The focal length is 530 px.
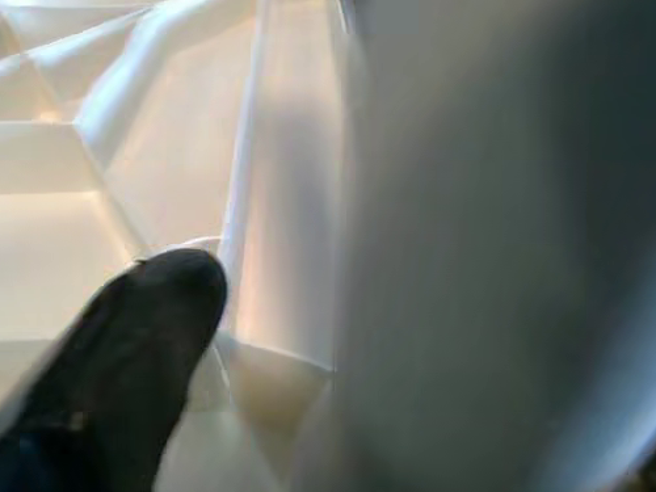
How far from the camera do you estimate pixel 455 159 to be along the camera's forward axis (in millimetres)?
63

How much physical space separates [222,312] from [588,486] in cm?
6.1

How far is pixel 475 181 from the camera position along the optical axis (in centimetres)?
6.1

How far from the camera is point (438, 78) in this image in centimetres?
6.5

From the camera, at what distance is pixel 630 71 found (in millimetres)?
48

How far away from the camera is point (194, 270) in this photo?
0.089m

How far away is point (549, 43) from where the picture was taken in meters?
0.053

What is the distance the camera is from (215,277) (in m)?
0.093

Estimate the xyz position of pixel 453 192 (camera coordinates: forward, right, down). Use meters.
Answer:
(0.063, 0.015, -0.007)

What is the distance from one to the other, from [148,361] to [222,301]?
0.084 feet

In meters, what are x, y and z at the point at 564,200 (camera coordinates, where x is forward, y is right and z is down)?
(0.054, 0.024, -0.005)

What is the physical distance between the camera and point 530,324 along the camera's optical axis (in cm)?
5.8

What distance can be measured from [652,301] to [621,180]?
1.3 centimetres

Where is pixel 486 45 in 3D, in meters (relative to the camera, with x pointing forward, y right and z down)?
(0.060, 0.018, -0.023)

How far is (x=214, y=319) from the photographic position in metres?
0.091

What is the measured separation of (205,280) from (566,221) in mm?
58
